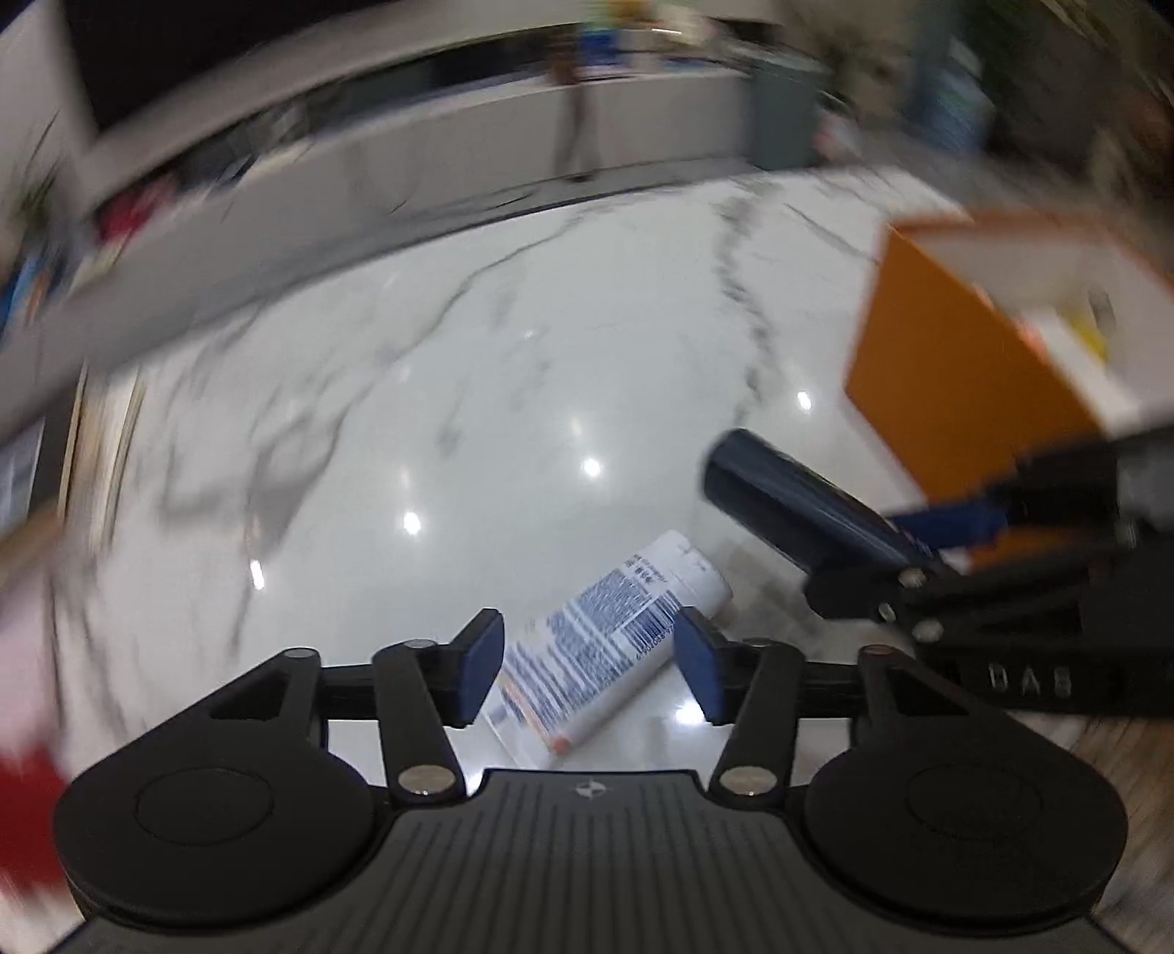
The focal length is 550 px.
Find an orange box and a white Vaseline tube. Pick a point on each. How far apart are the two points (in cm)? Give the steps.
Orange box: pixel (947, 379), depth ≈ 21.6 cm
White Vaseline tube: pixel (577, 664), depth ≈ 20.5 cm
Offset in the image plane ≈ 21.3 cm
Depth offset = 21.6 − 20.5 = 1.1 cm
Straight-line distance = √(offset in the image plane² + depth offset²) = √(21.3² + 1.1²) = 21.3 cm
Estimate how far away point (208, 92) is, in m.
1.038
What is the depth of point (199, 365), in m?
0.410
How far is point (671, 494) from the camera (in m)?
0.278
